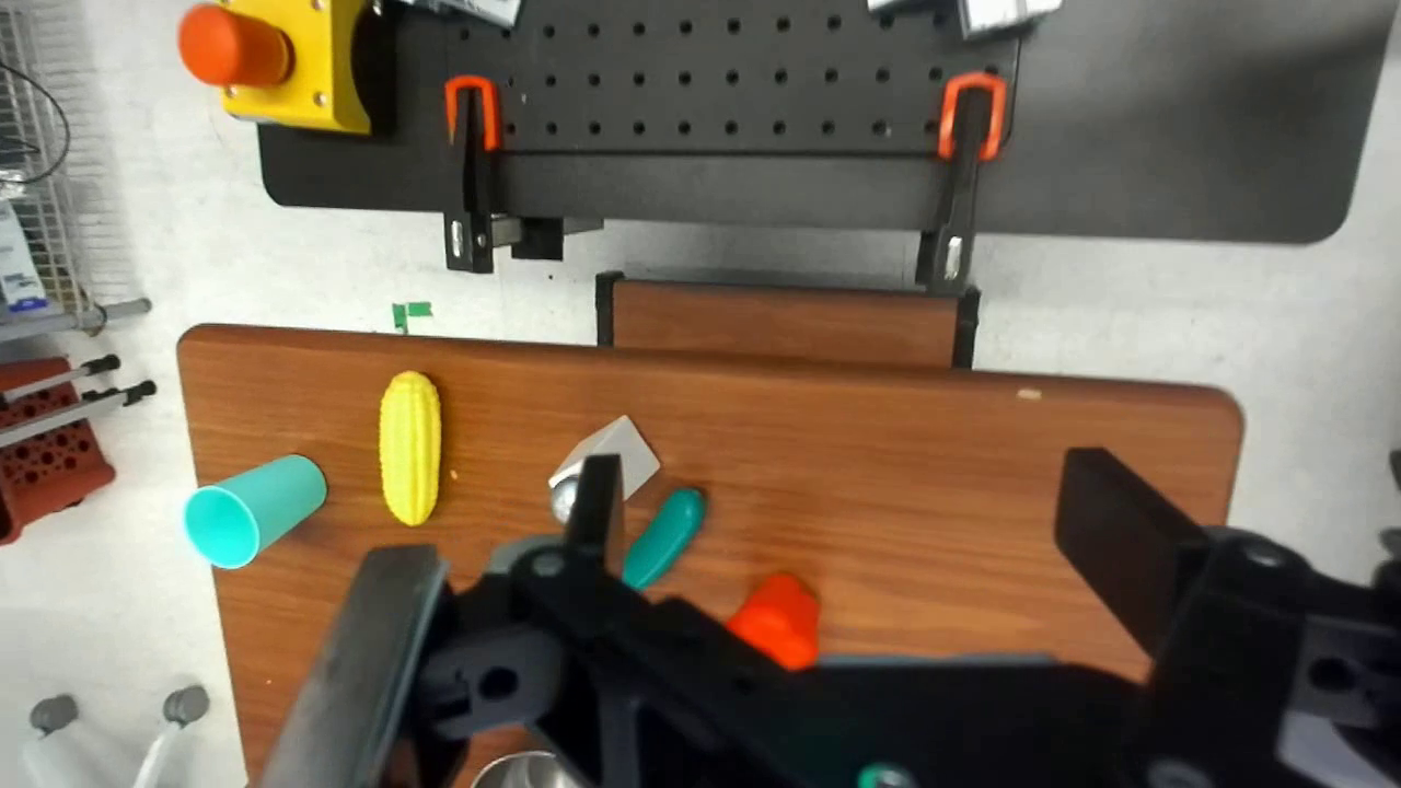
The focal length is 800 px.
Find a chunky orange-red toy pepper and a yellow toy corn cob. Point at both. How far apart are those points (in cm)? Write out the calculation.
Chunky orange-red toy pepper: pixel (783, 622), depth: about 39.2 cm
Yellow toy corn cob: pixel (410, 450), depth: about 46.5 cm
Offset in the image plane: about 22.3 cm
Depth offset = 46.5 - 39.2 = 7.3 cm
Distance = sqrt(offset in the image plane^2 + depth offset^2) = sqrt(22.3^2 + 7.3^2) = 23.5 cm
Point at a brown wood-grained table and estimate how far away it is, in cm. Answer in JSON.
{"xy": [854, 437], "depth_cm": 42.2}
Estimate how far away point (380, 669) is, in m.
0.092
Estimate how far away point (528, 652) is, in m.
0.112
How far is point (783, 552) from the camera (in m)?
0.449
